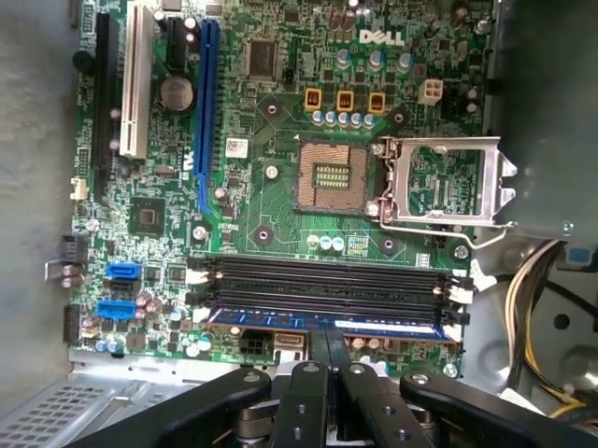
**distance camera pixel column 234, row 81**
8.6 inches

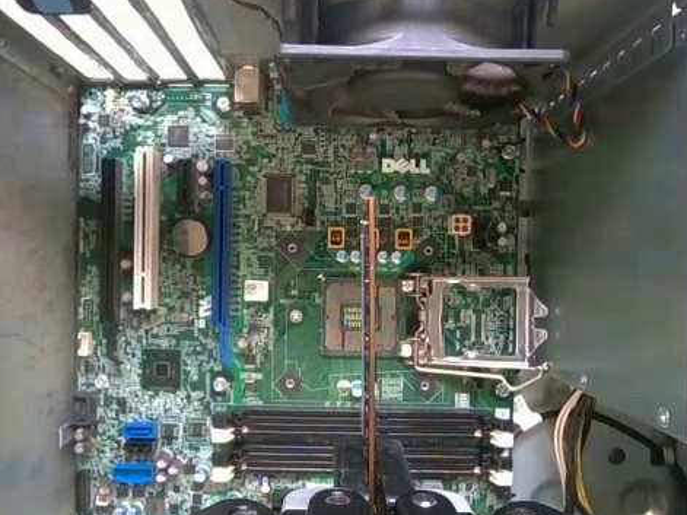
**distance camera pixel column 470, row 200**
12.7 inches

